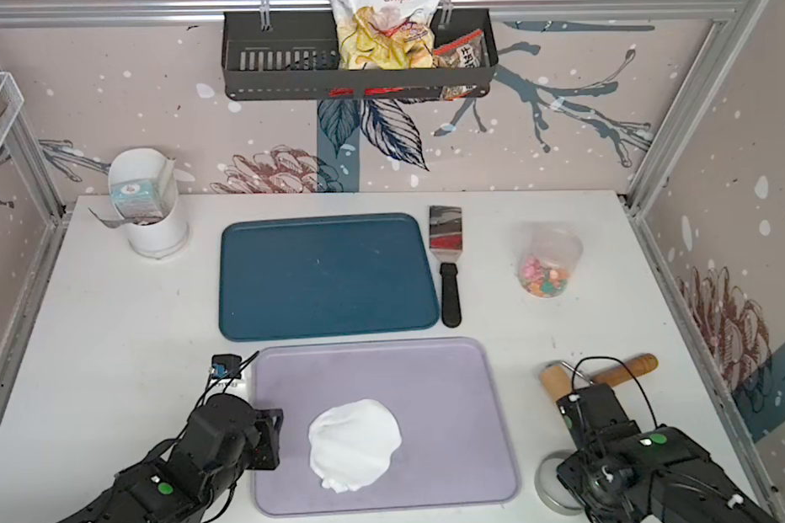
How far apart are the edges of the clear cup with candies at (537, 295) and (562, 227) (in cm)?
12.5
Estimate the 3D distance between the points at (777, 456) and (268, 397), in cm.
76.9
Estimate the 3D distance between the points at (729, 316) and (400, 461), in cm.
60.5
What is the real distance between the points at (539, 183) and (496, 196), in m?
0.090
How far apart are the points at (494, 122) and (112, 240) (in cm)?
76.6
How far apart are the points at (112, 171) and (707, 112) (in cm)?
103.9
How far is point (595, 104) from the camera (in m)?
1.134
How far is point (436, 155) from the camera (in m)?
1.214
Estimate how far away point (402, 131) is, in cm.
117.6
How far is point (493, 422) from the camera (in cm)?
92.4
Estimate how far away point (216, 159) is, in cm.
121.5
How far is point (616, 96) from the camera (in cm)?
112.2
